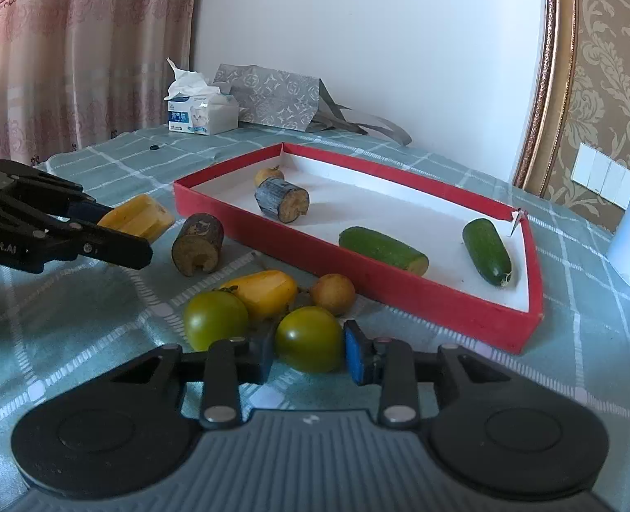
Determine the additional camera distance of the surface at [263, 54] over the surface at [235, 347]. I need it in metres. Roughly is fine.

0.79

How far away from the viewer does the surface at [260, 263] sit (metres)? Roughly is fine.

0.23

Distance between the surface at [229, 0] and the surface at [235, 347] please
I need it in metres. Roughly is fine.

1.28

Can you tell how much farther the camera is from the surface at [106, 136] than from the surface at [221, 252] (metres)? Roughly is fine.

0.65

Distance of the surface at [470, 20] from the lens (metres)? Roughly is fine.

0.52

